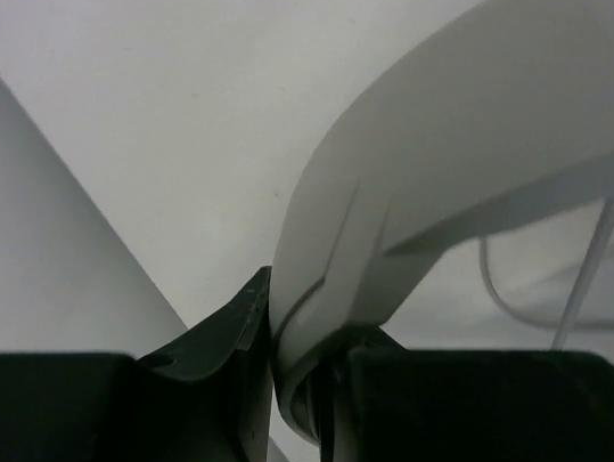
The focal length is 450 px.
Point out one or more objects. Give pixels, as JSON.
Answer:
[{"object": "band", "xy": [458, 164]}]

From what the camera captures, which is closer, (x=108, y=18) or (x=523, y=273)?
(x=523, y=273)

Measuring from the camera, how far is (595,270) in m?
0.247

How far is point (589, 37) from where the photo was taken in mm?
62

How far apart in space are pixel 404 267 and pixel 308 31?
0.235 m

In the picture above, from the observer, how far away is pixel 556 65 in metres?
0.062

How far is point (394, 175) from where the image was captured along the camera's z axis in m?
0.075

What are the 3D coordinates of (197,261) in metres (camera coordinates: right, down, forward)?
(-0.097, 0.027, 0.397)

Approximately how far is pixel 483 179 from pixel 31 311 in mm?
490

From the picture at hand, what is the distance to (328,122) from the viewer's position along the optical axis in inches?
11.38

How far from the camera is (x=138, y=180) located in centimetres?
38.9

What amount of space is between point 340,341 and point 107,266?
492mm

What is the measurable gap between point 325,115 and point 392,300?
227mm

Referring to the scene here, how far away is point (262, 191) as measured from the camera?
334 mm

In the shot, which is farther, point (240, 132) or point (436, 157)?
point (240, 132)

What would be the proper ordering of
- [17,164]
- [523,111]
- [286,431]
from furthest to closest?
1. [17,164]
2. [286,431]
3. [523,111]

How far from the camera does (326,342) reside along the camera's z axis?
3.30 inches

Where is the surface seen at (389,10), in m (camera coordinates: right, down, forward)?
(0.046, -0.123, 0.246)
